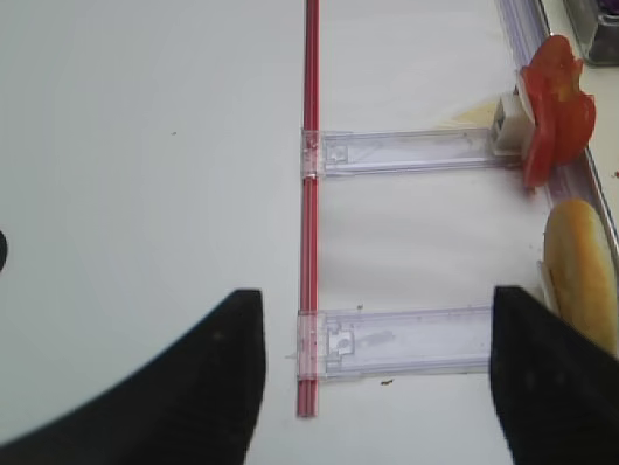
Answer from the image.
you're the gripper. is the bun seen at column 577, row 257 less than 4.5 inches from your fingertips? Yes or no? No
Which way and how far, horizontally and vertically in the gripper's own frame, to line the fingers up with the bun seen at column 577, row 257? Right by 3.7 inches; down by 2.0 inches
